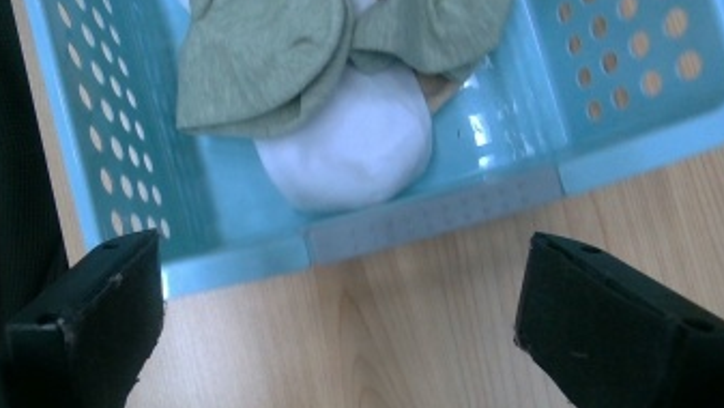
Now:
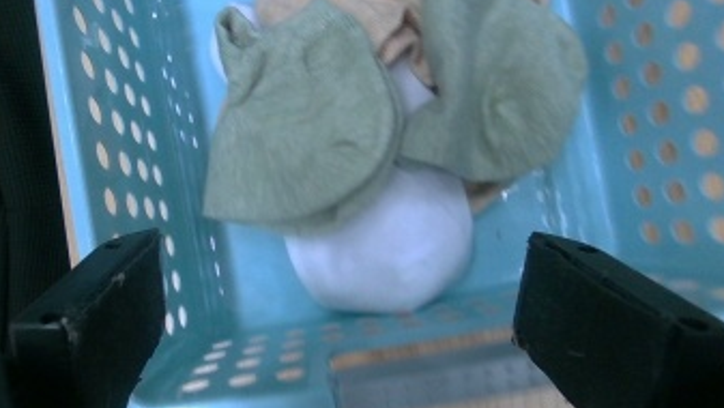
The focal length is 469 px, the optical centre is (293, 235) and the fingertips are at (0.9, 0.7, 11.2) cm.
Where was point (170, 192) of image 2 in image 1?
[144, 114]
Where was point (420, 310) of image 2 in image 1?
[388, 200]
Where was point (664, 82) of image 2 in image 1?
out of view
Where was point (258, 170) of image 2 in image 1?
[225, 76]
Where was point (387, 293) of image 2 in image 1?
[356, 186]
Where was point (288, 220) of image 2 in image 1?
[256, 117]
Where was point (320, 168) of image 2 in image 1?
[281, 67]
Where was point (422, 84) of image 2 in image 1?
out of view
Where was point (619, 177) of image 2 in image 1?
[562, 65]
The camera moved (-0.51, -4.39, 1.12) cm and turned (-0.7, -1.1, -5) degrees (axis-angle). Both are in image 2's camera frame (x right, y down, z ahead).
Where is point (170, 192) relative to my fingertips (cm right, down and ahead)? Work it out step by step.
In image 1: (144, 114)
Lens distortion: small
Without the rotation = (144, 114) rotated by (0.7, 1.1, 5) degrees = (165, 96)
Parallax in y = 96 - 192 = -96 px
Pixels from centre = 96 - 235 = -139 px
Depth = (focal length * move down - pixels from centre * move ahead) / parallax = (469 * (-4.39) - (-139) * 1.12) / (-96) = (-2058.91 - (-155.68)) / (-96) = -1903.23 / (-96) = 19.8 cm
Right of the camera = (x - centre x) * depth / focal length = (170 - 293) * 19.8 / 469 = -5.2 cm
Down from the camera = (y - centre y) * depth / focal length = (192 - 235) * 19.8 / 469 = -1.8 cm
Offset = (right, down, depth) - fingertips = (-5.2, -1.8, 19.8) - (0.9, 0.7, 11.2) = (-6.1, -2.5, 8.6) cm
Between the fingers? no
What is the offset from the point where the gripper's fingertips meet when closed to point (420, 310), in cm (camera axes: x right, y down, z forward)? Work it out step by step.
In image 1: (388, 200)
Lens distortion: small
Without the rotation = (388, 200) rotated by (0.7, 1.1, 5) degrees = (400, 203)
Parallax in y = 203 - 310 = -107 px
Pixels from centre = 203 - 235 = -32 px
Depth = (focal length * move down - pixels from centre * move ahead) / parallax = (469 * (-4.39) - (-32) * 1.12) / (-107) = (-2058.91 - (-35.84)) / (-107) = -2023.07 / (-107) = 18.9 cm
Right of the camera = (x - centre x) * depth / focal length = (420 - 293) * 18.9 / 469 = 5.1 cm
Down from the camera = (y - centre y) * depth / focal length = (310 - 235) * 18.9 / 469 = 3.0 cm
Offset = (right, down, depth) - fingertips = (5.1, 3.0, 18.9) - (0.9, 0.7, 11.2) = (4.2, 2.3, 7.7) cm
Between the fingers? no
